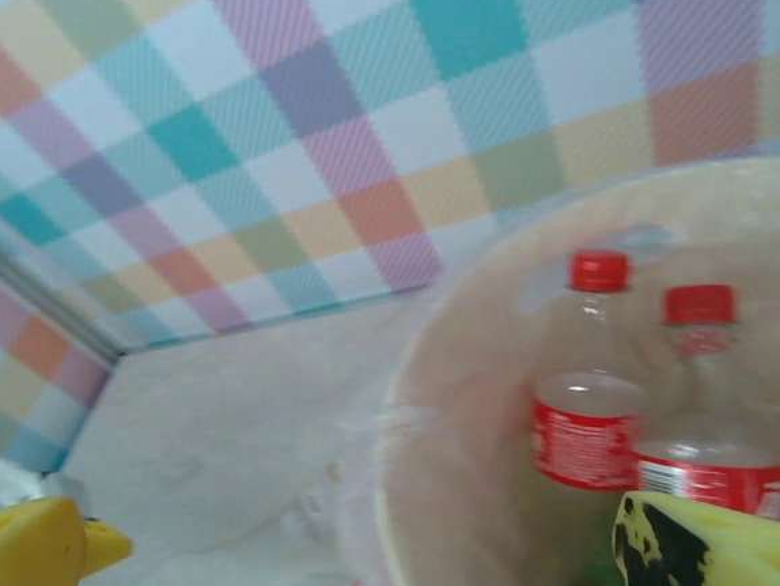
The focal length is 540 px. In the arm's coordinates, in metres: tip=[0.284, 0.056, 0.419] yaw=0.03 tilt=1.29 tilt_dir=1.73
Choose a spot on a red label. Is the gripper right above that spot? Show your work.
Red label: at (582, 452)
Spot straight below the gripper: below the image
Error right in the image ≈ 0.045 m
Error up in the image ≈ 0.117 m
Image right, in the arm's axes = (cos(yaw), sin(yaw)) = (cos(0.03), sin(0.03)) = (1.000, 0.030)
Image up, in the arm's axes = (-sin(yaw), cos(yaw)) = (-0.030, 1.000)
Move = error right * image right + error up * image up = 0.045 * (1.000, 0.030) + 0.117 * (-0.030, 1.000) = (0.041, 0.118) m
Target = tip + move = (0.284, 0.056) + (0.041, 0.118) = (0.325, 0.174) m
Length of the move = sqrt(0.041^2 + 0.118^2) = 0.125 m
Lined up (within 0.02 m)? 0.125 >= 0.02, so no
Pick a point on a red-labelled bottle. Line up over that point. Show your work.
Red-labelled bottle: at (712, 452)
Spot straight below the gripper: below the image
Error right in the image ≈ 0.098 m
Error up in the image ≈ 0.090 m
Image right, in the arm's axes = (cos(yaw), sin(yaw)) = (cos(0.03), sin(0.03)) = (1.000, 0.030)
Image up, in the arm's axes = (-sin(yaw), cos(yaw)) = (-0.030, 1.000)
Move = error right * image right + error up * image up = 0.098 * (1.000, 0.030) + 0.090 * (-0.030, 1.000) = (0.095, 0.093) m
Target = tip + move = (0.284, 0.056) + (0.095, 0.093) = (0.379, 0.149) m
Length of the move = sqrt(0.095^2 + 0.093^2) = 0.133 m
Lined up already (within 0.02 m)? 0.133 >= 0.02, so no
